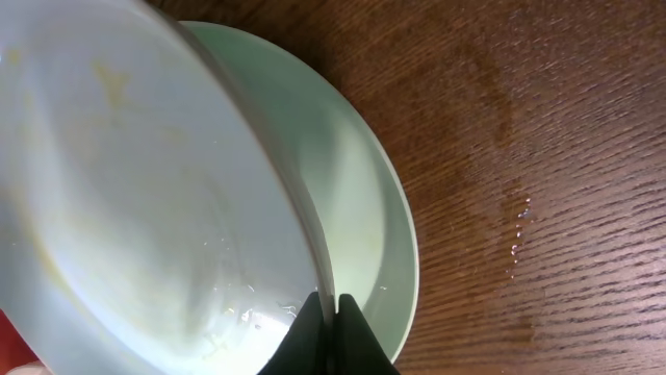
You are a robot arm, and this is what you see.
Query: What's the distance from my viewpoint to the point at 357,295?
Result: Approximately 0.153m
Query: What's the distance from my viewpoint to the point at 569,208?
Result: Approximately 0.120m
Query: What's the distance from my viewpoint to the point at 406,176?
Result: Approximately 0.136m
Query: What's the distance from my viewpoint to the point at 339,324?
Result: Approximately 0.074m
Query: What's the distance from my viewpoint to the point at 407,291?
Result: Approximately 0.146m
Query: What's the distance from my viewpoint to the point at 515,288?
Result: Approximately 0.134m
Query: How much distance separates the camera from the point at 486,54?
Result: Approximately 0.116m
